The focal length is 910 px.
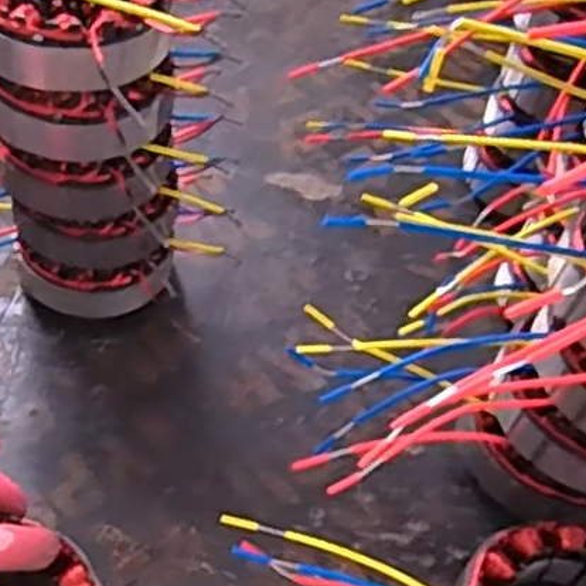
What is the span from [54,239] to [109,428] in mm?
98

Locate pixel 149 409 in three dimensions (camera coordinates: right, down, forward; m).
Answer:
(-0.073, 0.059, 0.454)

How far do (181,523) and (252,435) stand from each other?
0.059 meters

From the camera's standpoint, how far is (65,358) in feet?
1.526

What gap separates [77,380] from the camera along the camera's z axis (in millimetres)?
459

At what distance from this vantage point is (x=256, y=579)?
40.8 centimetres

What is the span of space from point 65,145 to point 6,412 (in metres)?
0.144

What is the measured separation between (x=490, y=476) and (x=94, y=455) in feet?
0.616

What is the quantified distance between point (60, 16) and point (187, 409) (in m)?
0.209

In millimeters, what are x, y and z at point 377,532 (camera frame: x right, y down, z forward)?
(36, 110, 432)

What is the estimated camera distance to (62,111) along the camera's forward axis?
366mm

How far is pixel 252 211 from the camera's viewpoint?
0.548m

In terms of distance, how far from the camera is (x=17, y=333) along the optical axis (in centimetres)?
46.9

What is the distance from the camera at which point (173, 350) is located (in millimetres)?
478

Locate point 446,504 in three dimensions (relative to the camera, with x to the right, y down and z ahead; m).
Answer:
(0.070, 0.100, 0.449)

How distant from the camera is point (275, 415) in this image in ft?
1.523

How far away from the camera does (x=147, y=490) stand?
1.401 feet
